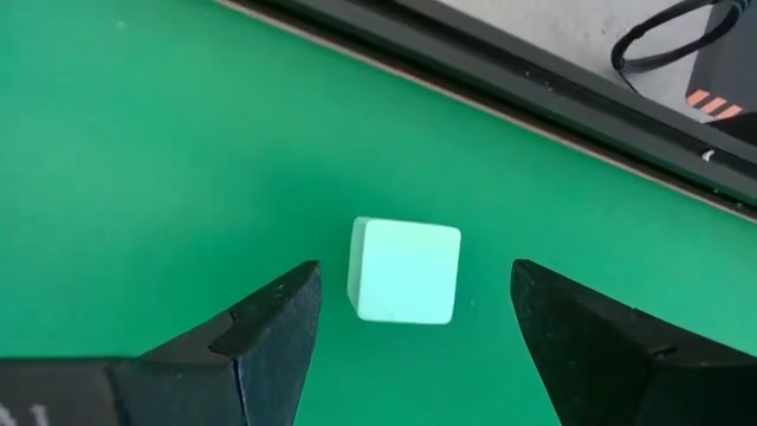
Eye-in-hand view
end effector tip to the mint-teal cube distance: 0.6 centimetres
